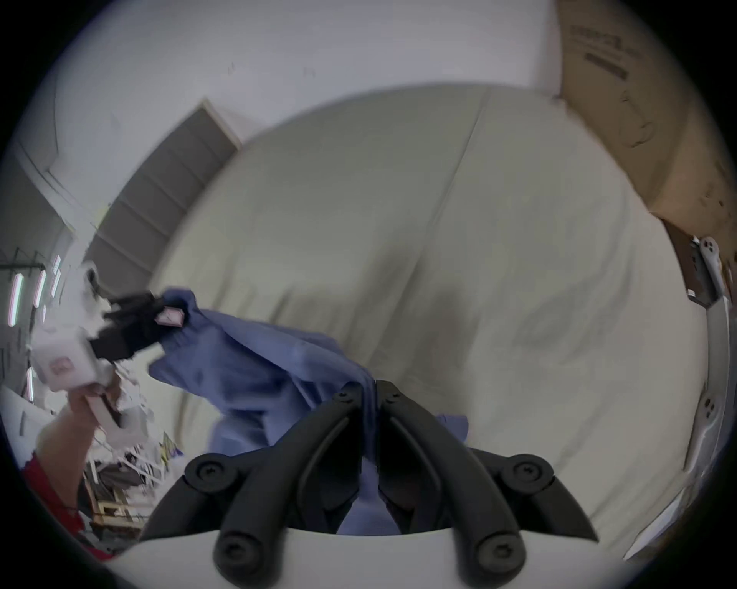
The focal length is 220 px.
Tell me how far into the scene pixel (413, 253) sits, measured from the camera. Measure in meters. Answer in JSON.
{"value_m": 0.237}
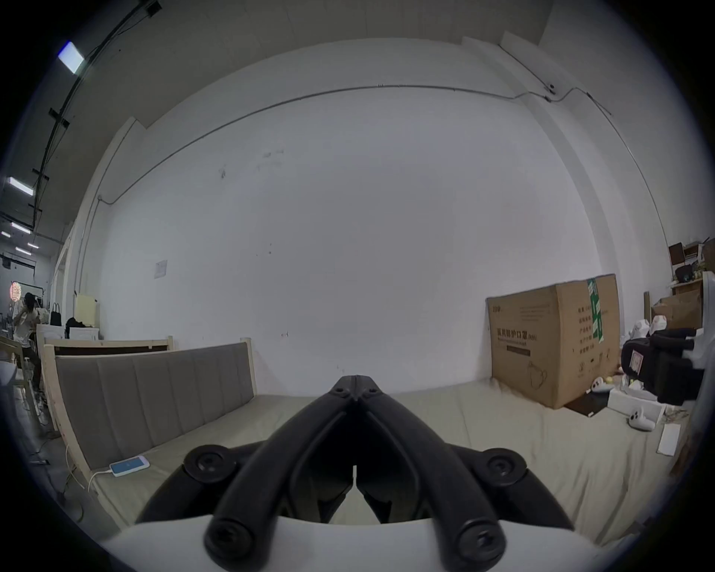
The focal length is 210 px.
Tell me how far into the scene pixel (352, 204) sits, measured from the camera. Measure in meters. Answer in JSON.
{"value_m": 1.310}
